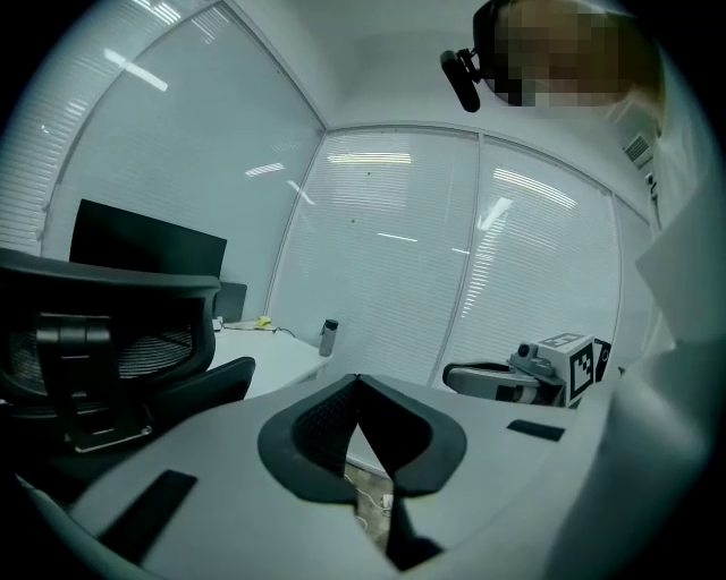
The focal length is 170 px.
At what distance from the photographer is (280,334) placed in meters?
1.02

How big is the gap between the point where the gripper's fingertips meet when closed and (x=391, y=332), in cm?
84.2

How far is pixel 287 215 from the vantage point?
3.764 feet

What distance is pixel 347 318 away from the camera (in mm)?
999

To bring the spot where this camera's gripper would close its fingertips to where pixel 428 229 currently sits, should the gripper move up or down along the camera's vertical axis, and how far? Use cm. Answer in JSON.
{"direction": "up", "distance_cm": 40.3}

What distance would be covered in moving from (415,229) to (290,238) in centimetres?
85.7

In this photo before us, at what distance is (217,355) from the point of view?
0.57 metres

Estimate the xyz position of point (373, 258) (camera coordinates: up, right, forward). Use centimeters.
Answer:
(19.1, 8.1, 97.1)

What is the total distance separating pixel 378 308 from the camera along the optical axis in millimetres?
948

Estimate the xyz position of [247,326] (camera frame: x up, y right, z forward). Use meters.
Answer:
(-0.216, -0.689, 0.941)

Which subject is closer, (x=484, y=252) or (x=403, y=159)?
(x=484, y=252)

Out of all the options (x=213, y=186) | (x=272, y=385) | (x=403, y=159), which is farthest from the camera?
(x=403, y=159)

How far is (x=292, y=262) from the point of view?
45.22 inches

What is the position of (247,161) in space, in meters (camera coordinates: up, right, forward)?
(0.745, -0.634, 0.730)

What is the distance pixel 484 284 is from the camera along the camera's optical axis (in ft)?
2.55

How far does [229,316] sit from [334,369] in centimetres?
71.0

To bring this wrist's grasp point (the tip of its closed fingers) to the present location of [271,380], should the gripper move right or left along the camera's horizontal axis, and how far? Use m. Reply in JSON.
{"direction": "left", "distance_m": 0.342}

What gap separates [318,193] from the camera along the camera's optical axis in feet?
3.69

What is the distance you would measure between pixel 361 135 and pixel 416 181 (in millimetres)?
665

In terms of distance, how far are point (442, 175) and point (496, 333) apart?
96.6cm

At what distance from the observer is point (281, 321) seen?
1.14 m

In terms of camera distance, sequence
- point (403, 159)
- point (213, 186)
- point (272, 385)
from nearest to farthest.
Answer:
point (272, 385) → point (213, 186) → point (403, 159)

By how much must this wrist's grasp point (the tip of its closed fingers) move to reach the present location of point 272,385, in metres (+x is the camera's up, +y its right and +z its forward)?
(-0.288, -0.323, 0.429)

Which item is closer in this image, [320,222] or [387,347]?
[387,347]

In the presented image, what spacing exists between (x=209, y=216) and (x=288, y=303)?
2.338 feet

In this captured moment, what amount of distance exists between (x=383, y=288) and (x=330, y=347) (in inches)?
17.41

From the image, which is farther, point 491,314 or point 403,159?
point 403,159
